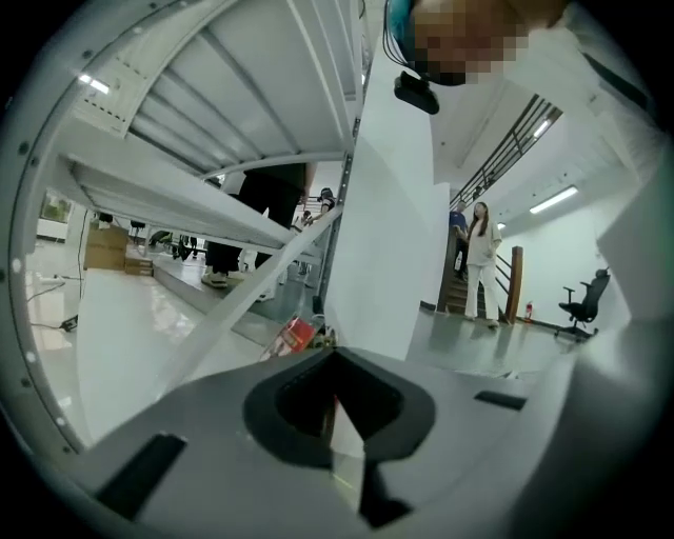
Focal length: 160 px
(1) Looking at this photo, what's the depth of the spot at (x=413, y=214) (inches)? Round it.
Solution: That's 13 in.
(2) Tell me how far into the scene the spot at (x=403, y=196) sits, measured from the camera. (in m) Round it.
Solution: 0.34 m, roughly.
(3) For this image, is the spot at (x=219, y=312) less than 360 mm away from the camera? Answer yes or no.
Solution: yes
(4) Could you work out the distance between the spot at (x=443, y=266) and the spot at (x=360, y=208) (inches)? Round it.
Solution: My estimate is 93 in.
